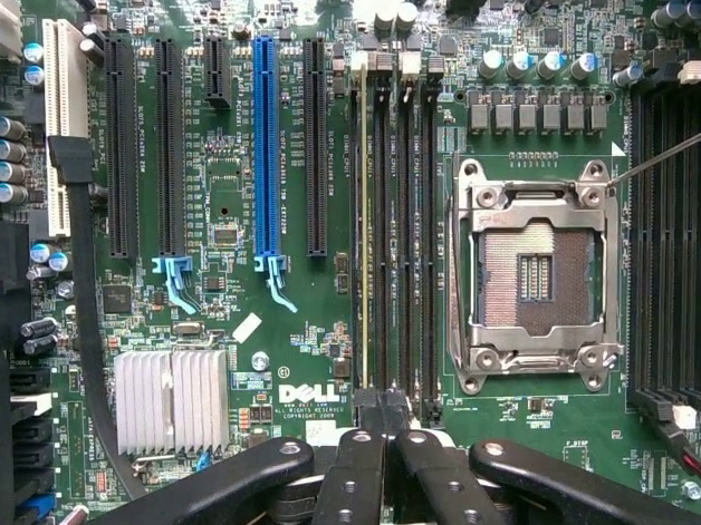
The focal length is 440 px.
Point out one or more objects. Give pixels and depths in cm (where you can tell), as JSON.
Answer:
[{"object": "black cable", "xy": [85, 328]}, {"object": "green board", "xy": [236, 183], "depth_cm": 19.0}, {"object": "ram stick", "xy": [364, 227], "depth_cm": 18.8}, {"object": "empty processor socket", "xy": [538, 272], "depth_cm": 19.2}, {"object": "latch", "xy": [366, 62], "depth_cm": 17.0}]

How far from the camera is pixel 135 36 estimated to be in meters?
0.187

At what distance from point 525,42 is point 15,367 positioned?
0.866 ft

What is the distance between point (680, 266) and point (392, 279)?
12.9 centimetres

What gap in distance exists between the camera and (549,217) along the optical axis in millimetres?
188

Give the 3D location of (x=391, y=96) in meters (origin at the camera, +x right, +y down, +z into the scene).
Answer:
(0.017, -0.071, 0.187)

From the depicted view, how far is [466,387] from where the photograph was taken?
19.3 centimetres

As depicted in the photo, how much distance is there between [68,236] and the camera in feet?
0.612

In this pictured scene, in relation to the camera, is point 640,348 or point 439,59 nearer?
point 439,59

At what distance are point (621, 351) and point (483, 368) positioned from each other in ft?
0.207

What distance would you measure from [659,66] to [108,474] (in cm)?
29.9

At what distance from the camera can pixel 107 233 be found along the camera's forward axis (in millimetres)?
189

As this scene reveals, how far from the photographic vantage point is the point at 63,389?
0.623 feet

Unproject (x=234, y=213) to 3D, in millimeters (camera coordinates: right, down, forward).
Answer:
(-50, -21, 190)

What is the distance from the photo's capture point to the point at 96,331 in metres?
0.185

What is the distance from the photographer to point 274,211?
183 mm
